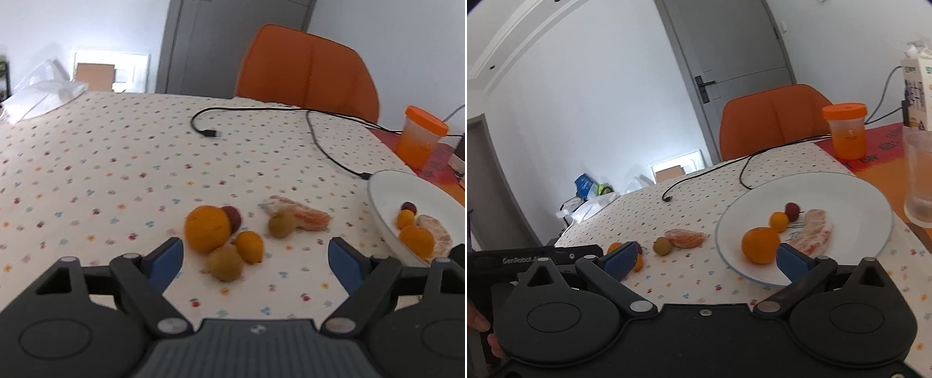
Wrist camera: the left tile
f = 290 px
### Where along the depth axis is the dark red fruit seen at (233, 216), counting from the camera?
25.3 centimetres.

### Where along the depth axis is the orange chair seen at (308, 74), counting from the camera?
78.7 centimetres.

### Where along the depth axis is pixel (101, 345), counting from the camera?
5.2 centimetres.

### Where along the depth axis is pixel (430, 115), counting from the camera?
49.0 centimetres.

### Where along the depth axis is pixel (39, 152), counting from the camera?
29.1 centimetres.

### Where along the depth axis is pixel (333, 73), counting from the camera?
79.2 centimetres.

